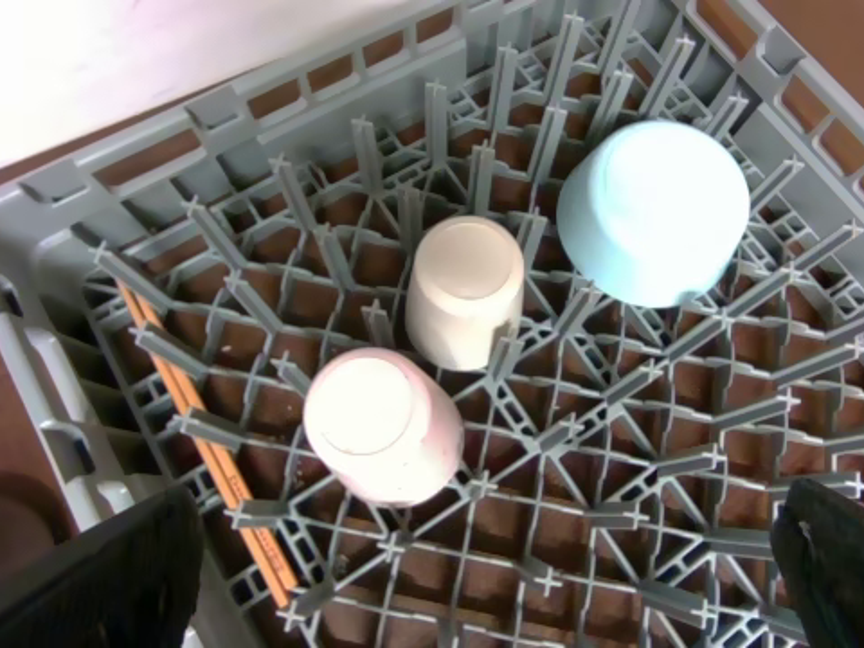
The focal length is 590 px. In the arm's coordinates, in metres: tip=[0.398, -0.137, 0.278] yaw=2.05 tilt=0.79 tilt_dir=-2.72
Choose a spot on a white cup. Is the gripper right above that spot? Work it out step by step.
White cup: pixel (463, 290)
Going straight down, the gripper lands at: (455, 541)
Gap right in the image ≈ 0.001 m
Gap up in the image ≈ 0.119 m
Image right, in the arm's axes = (cos(yaw), sin(yaw)) = (cos(2.05), sin(2.05)) = (-0.461, 0.887)
Image up, in the arm's axes = (-sin(yaw), cos(yaw)) = (-0.887, -0.461)
Move = gap right × image right + gap up × image up = 0.001 × (-0.461, 0.887) + 0.119 × (-0.887, -0.461) = (-0.106, -0.054) m
New position = tip + move = (0.398, -0.137) + (-0.106, -0.054) = (0.292, -0.191) m
Distance to move = √((-0.106)² + (-0.054)²) = 0.119 m
Lined up (within 0.02 m)? 0.119 ≥ 0.02, so no
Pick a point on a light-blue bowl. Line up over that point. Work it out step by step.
Light-blue bowl: pixel (650, 207)
Going straight down, the gripper lands at: (455, 541)
Gap right in the image ≈ 0.107 m
Gap up in the image ≈ 0.179 m
Image right, in the arm's axes = (cos(yaw), sin(yaw)) = (cos(2.05), sin(2.05)) = (-0.461, 0.887)
Image up, in the arm's axes = (-sin(yaw), cos(yaw)) = (-0.887, -0.461)
Move = gap right × image right + gap up × image up = 0.107 × (-0.461, 0.887) + 0.179 × (-0.887, -0.461) = (-0.208, 0.012) m
New position = tip + move = (0.398, -0.137) + (-0.208, 0.012) = (0.190, -0.125) m
Distance to move = √((-0.208)² + 0.012²) = 0.208 m
Lined up to begin with (within 0.02 m)? 0.208 ≥ 0.02, so no
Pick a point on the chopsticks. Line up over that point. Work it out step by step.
Chopsticks: pixel (225, 476)
Going straight down, the gripper lands at: (455, 541)
Gap right in the image ≈ -0.136 m
Gap up in the image ≈ 0.035 m
Image right, in the arm's axes = (cos(yaw), sin(yaw)) = (cos(2.05), sin(2.05)) = (-0.461, 0.887)
Image up, in the arm's axes = (-sin(yaw), cos(yaw)) = (-0.887, -0.461)
Move = gap right × image right + gap up × image up = -0.136 × (-0.461, 0.887) + 0.035 × (-0.887, -0.461) = (0.032, -0.137) m
New position = tip + move = (0.398, -0.137) + (0.032, -0.137) = (0.430, -0.274) m
Distance to move = √(0.032² + (-0.137)²) = 0.141 m
Lined up to begin with (within 0.02 m)? 0.141 ≥ 0.02, so no
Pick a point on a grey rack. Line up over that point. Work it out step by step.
Grey rack: pixel (72, 236)
Going straight down, the gripper lands at: (455, 541)
Gap right in the image ≈ -0.238 m
Gap up in the image ≈ 0.172 m
Image right, in the arm's axes = (cos(yaw), sin(yaw)) = (cos(2.05), sin(2.05)) = (-0.461, 0.887)
Image up, in the arm's axes = (-sin(yaw), cos(yaw)) = (-0.887, -0.461)
Move = gap right × image right + gap up × image up = -0.238 × (-0.461, 0.887) + 0.172 × (-0.887, -0.461) = (-0.043, -0.290) m
New position = tip + move = (0.398, -0.137) + (-0.043, -0.290) = (0.355, -0.427) m
Distance to move = √((-0.043)² + (-0.290)²) = 0.293 m
Lined up to begin with (within 0.02 m)? 0.293 ≥ 0.02, so no
